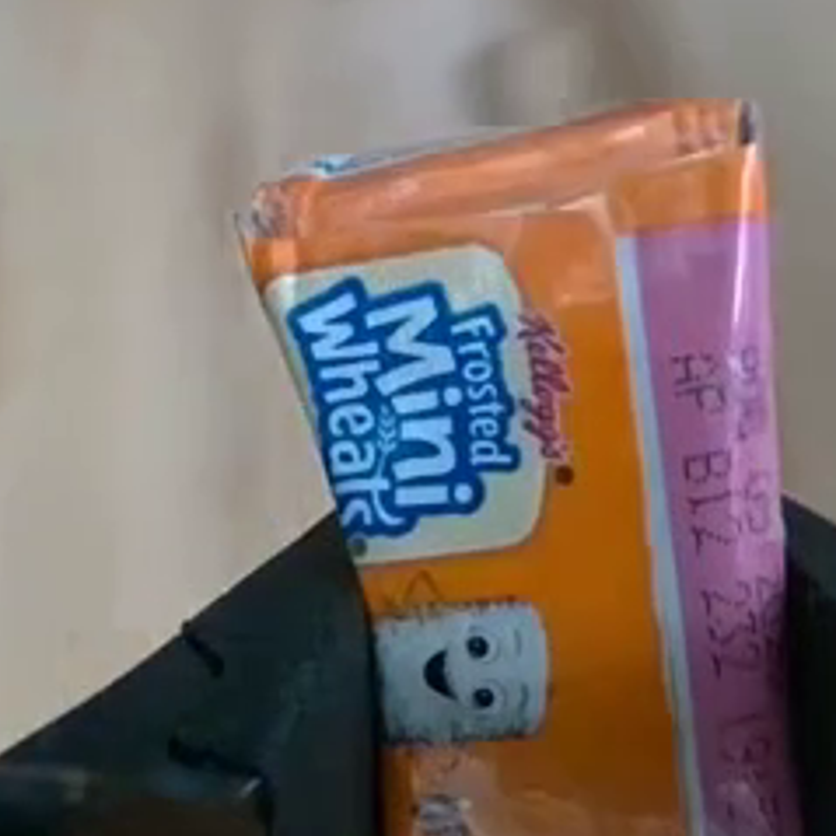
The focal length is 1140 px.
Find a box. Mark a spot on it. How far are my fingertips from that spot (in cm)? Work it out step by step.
Where the fingertips would meet: pixel (577, 530), depth ≈ 10.9 cm
Box: pixel (533, 547), depth ≈ 8.2 cm
Forward = object depth − fingertip depth = 8.2 − 10.9 = -2.7 cm
Right of the fingertips ≈ -0.6 cm
Down from the fingertips ≈ -0.3 cm
Total distance = √(forward² + right² + down²) = √((-2.7)² + (-0.6)² + (-0.3)²) = 2.8 cm
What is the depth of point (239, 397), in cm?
40.1
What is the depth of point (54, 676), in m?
0.366
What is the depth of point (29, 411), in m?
0.406
